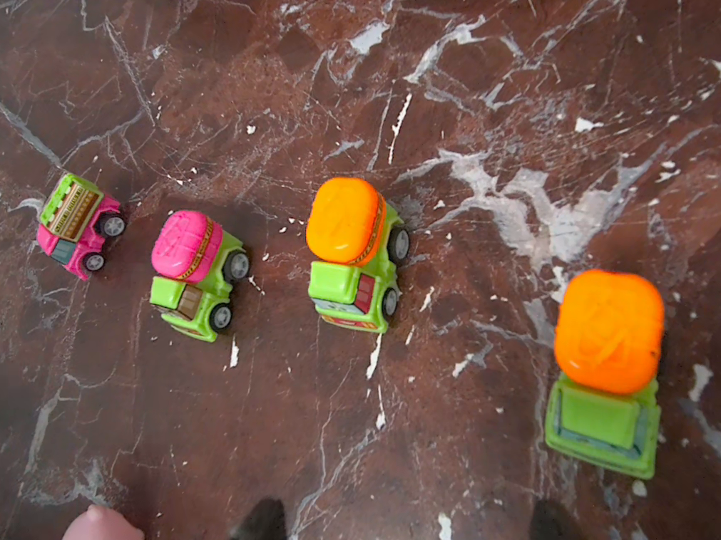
Which way should the orange-topped car seen at <611, 325> slide to reach the nearer side edge of the photo, left or right? Answer: Right
If the image were flipped left-to-right, on which side of the orange-topped car seen at <611, 325> would the pink-and-green car seen at <78, 221> be, left or right? Answer: Right
To lose sight of the pink-and-green car seen at <78, 221> as quickly as possible by panning, which way should the camera go, left or right? Answer: Right
Suppose the lens is sharp at the distance of the orange-topped car seen at <611, 325>. Is the pink-and-green car seen at <78, 221> blurry from being behind the focus or in front of the focus? Answer: Behind the focus
If objects were handed over in order from the top of the image to the bottom, which of the pink-and-green car seen at <78, 221> or the orange-topped car seen at <611, 325> would be handed over last? Answer: The orange-topped car
